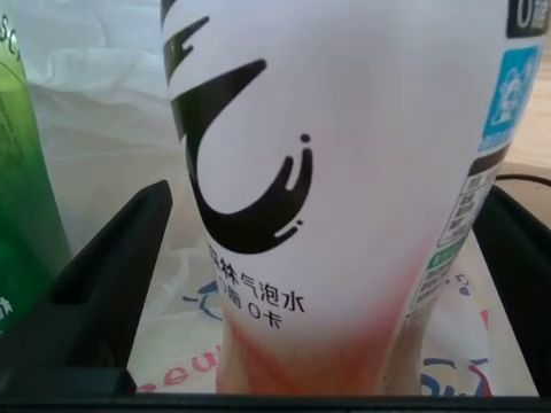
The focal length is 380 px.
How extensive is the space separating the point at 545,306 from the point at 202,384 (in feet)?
0.410

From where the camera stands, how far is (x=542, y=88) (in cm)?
30.2

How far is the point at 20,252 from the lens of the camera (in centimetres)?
11.0

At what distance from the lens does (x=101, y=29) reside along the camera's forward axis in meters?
0.153

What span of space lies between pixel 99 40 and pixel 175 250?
4.28 inches

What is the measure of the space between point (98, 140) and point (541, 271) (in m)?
0.166

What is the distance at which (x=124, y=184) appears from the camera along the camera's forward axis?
186 mm

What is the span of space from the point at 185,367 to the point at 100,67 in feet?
0.423

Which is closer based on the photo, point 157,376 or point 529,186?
point 157,376

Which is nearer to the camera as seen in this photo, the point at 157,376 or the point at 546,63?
the point at 157,376

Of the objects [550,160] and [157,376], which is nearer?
[157,376]

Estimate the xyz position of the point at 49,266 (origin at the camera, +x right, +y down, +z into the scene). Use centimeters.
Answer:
(-7.3, 2.0, 12.4)

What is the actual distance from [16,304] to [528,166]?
1.234ft

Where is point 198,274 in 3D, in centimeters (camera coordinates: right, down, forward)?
(-4.0, 3.5, 19.8)

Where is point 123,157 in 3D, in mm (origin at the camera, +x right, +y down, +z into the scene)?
(-71, -23, 178)

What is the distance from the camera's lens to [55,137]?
0.497ft

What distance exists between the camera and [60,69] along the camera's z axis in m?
0.144

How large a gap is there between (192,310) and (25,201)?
0.092m

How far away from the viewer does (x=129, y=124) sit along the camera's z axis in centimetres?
17.1

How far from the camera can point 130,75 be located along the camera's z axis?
16.2 centimetres

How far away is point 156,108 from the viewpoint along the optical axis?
17.1 centimetres
